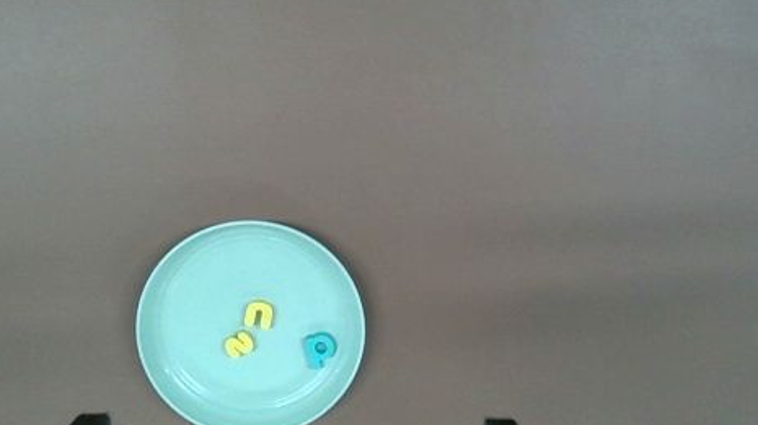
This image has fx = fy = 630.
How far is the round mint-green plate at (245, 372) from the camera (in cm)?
54.4
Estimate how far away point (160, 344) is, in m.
0.557
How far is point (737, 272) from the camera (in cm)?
57.9
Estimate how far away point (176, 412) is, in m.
0.584
